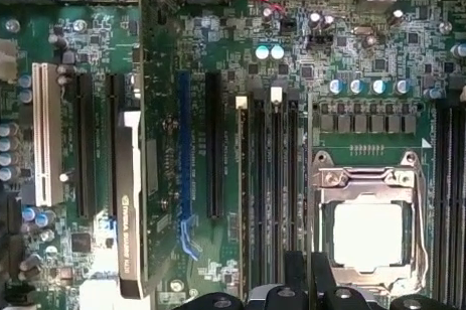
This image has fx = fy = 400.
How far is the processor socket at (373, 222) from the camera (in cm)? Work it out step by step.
True span ≈ 6.8 cm
Edges: (317, 225), (425, 221)
Span in the image = √((425 - 317)² + (225 - 221)²) = 108 px
Distance from the camera = focal length · true span / span in the image = 400 · 6.8 / 108 = 25.2 cm
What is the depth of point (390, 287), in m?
0.25
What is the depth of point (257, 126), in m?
0.24
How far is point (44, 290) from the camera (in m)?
0.25
